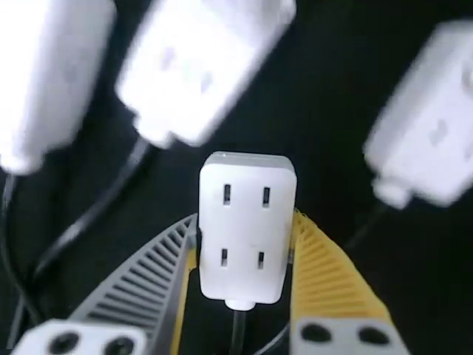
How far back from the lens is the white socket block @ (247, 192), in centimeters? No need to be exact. 11 cm.
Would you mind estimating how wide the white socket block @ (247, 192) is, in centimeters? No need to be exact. 3 cm.
